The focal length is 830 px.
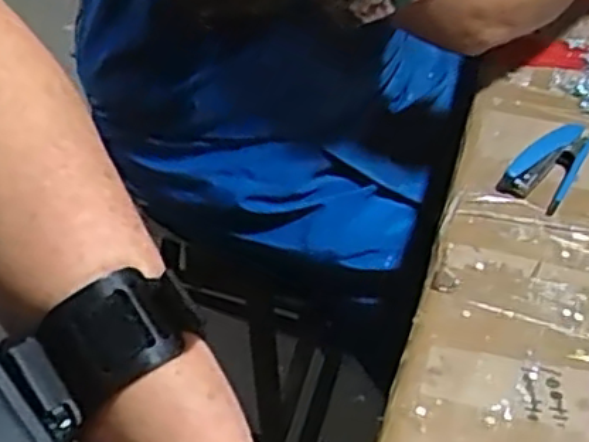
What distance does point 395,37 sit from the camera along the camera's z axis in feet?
2.87

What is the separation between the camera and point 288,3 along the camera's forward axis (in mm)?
722

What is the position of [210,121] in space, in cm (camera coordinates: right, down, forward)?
(-8.2, -9.7, 80.7)

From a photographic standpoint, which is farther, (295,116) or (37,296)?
(295,116)

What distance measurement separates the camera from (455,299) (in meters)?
0.64

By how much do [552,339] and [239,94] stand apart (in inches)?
13.96

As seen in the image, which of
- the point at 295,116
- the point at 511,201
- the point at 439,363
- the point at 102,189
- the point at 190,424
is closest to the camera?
the point at 190,424

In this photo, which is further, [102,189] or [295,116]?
[295,116]

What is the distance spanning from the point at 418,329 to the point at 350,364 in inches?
31.97

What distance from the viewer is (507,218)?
0.70 metres

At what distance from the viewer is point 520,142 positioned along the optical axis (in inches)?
29.69

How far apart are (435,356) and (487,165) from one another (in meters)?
0.21

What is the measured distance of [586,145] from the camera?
0.75 metres

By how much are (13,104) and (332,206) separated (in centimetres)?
56.6

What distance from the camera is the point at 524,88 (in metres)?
0.83

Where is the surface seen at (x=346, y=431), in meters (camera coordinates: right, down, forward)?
(0.086, 0.348, 1.383)

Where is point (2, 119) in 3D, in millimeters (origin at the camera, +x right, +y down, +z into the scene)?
(-100, -35, 286)

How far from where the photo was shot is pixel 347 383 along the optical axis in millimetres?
1411

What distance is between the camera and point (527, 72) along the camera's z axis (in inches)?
33.04

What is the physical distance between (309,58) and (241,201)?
0.16 m

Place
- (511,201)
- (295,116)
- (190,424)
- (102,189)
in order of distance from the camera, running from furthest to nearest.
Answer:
(295,116) > (511,201) > (102,189) > (190,424)

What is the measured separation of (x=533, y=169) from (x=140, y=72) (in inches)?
14.97

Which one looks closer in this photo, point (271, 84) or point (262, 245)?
point (271, 84)
